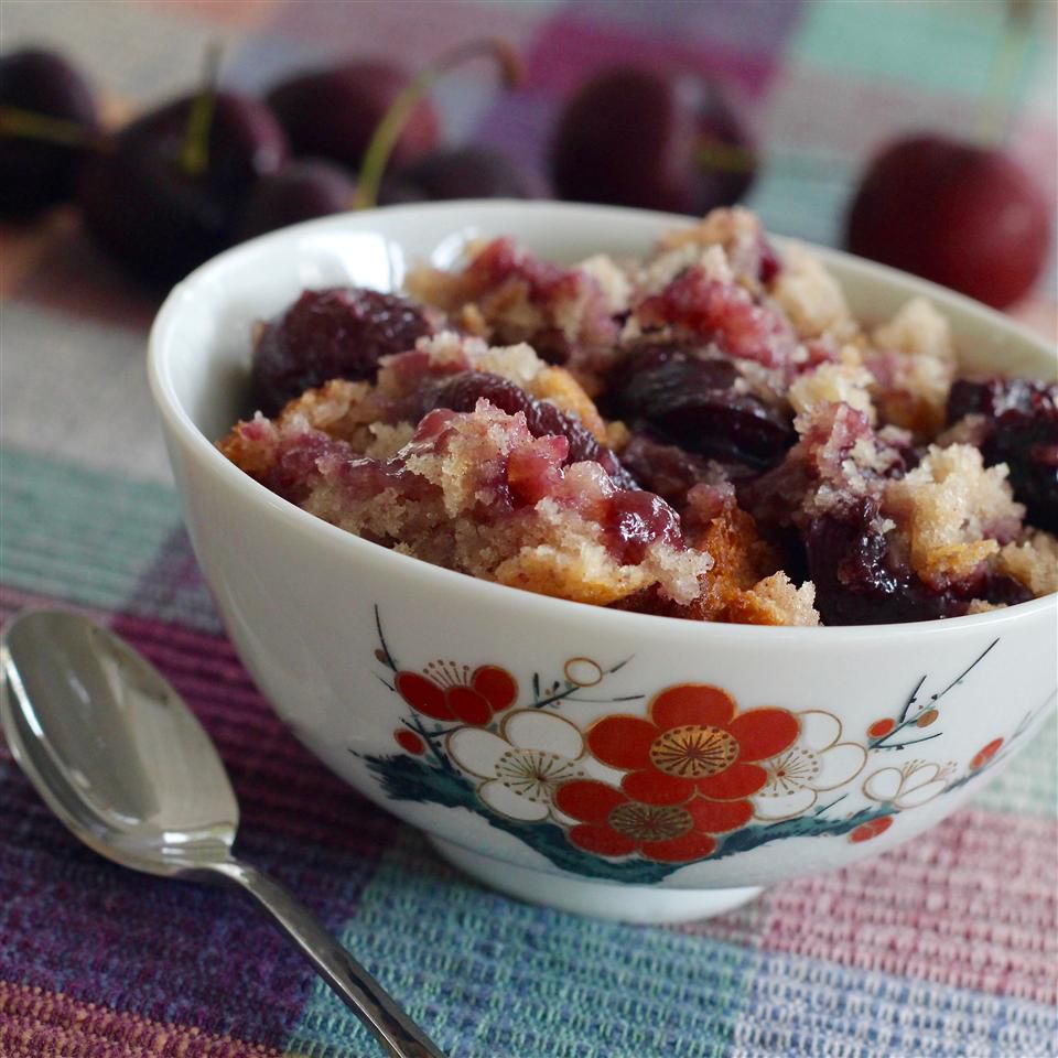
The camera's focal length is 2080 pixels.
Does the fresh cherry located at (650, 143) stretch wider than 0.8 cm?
yes

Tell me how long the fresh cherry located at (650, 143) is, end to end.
about 3.1 cm

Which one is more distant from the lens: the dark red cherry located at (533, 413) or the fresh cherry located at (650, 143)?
the fresh cherry

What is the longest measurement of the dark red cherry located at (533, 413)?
about 1.9 cm

